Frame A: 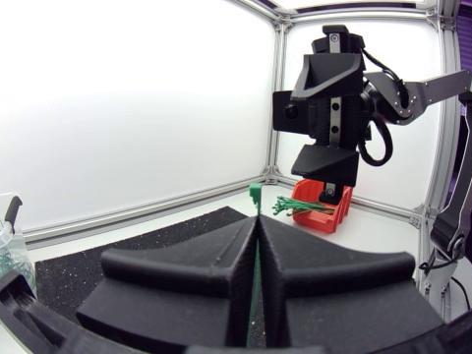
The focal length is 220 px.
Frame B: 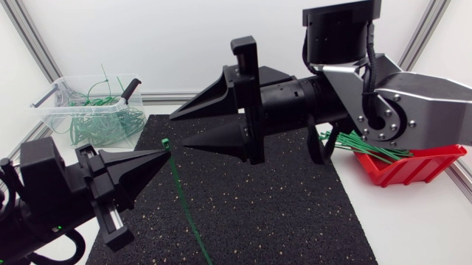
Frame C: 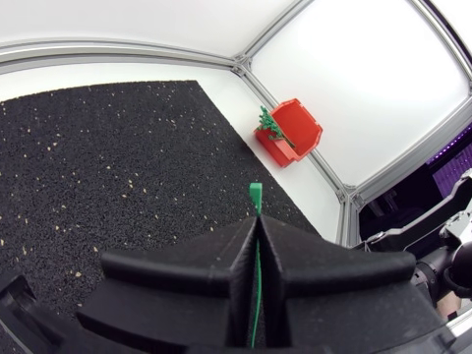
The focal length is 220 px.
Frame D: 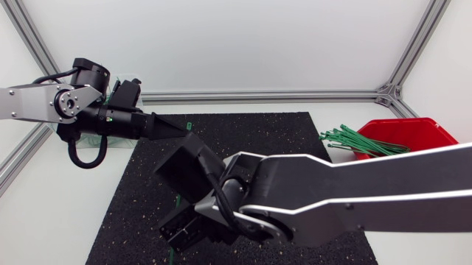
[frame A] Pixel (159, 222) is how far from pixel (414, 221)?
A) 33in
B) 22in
A)
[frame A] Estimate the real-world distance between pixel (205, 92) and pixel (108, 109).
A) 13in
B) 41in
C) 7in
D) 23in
A)
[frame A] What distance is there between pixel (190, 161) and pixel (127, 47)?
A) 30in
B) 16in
B)
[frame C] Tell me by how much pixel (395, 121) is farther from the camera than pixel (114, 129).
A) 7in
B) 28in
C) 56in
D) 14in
D)
